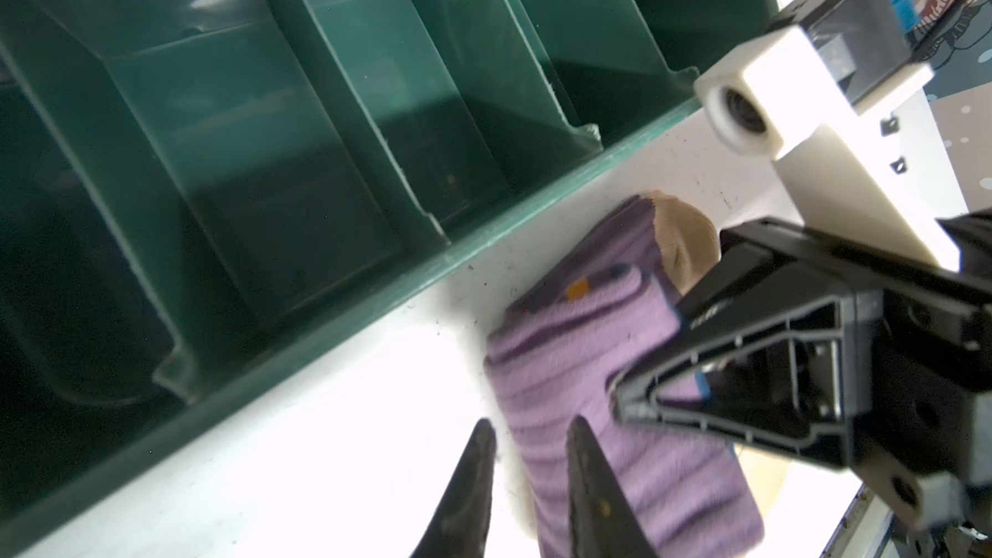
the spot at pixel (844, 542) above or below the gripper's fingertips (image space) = Below.
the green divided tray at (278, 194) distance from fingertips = 13 cm.
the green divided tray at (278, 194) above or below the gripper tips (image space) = Above.
